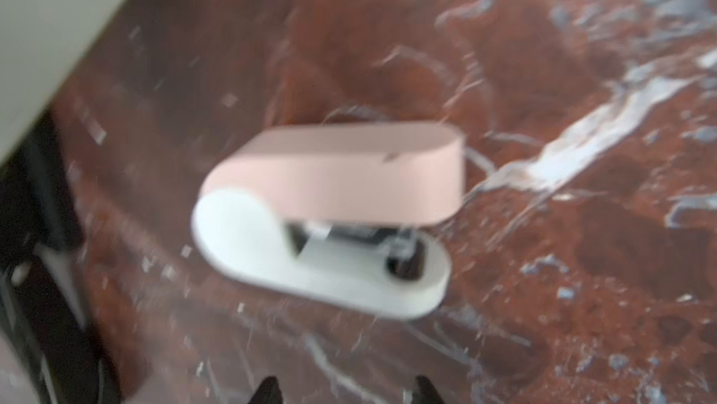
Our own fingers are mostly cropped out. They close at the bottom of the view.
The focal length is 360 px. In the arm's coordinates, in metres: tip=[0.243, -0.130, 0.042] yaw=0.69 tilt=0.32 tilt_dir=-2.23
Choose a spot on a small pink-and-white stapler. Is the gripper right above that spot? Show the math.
Small pink-and-white stapler: at (330, 214)
Where the gripper would land: (376, 291)
Offset right in the picture ≈ -0.008 m
Offset up in the picture ≈ 0.044 m
Picture right, in the arm's axes = (cos(yaw), sin(yaw)) = (cos(0.69), sin(0.69)) = (0.771, 0.637)
Picture up, in the arm's axes = (-sin(yaw), cos(yaw)) = (-0.637, 0.771)
Move = offset right · picture right + offset up · picture up = -0.008 · (0.771, 0.637) + 0.044 · (-0.637, 0.771) = (-0.034, 0.029) m
Goal = tip + move = (0.243, -0.130) + (-0.034, 0.029) = (0.209, -0.101) m
Distance to move = √((-0.034)² + 0.029²) = 0.045 m
Lined up (within 0.02 m)? 0.045 ≥ 0.02, so no
